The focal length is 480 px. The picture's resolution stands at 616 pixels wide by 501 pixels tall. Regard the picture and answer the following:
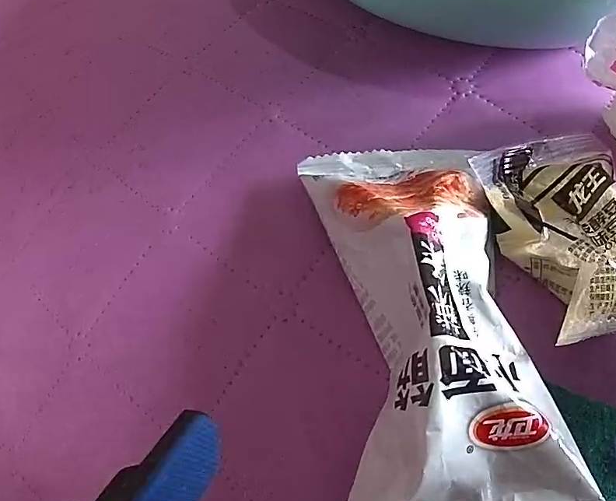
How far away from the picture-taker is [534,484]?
0.334ft

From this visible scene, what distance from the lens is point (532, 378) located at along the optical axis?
0.12m

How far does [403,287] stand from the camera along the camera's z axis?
0.13 metres

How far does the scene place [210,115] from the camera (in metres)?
0.20

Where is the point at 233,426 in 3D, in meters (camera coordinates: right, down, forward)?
(-0.026, 0.057, 0.150)

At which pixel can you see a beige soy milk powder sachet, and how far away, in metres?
(593,244), 0.133 metres

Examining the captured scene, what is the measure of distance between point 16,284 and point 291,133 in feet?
0.45

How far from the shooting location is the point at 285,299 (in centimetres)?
16.5

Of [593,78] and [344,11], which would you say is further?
[344,11]

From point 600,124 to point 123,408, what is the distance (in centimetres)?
22.4

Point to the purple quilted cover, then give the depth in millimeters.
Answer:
(72, 206), 194 millimeters

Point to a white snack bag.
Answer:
[461,362]

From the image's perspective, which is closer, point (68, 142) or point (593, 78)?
point (593, 78)

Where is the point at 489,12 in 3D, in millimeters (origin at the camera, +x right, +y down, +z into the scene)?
(67, -96, 163)

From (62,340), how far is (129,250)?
4.5cm

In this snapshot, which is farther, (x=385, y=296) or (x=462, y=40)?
(x=462, y=40)

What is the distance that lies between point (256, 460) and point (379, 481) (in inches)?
2.03

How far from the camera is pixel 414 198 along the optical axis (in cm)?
14.1

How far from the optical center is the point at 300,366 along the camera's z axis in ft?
0.51

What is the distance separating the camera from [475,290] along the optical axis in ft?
0.42
